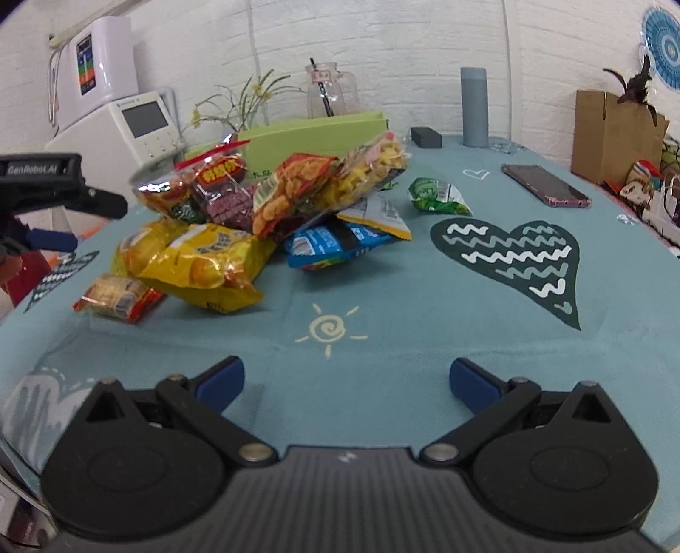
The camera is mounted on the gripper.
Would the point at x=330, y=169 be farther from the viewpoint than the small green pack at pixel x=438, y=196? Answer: No.
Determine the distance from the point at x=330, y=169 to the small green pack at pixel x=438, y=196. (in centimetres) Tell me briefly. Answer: Straight line: 14 cm.
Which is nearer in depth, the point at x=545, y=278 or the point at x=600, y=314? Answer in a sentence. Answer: The point at x=600, y=314 is nearer.
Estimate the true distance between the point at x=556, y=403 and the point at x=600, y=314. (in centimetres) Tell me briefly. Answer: Close to 15 cm.
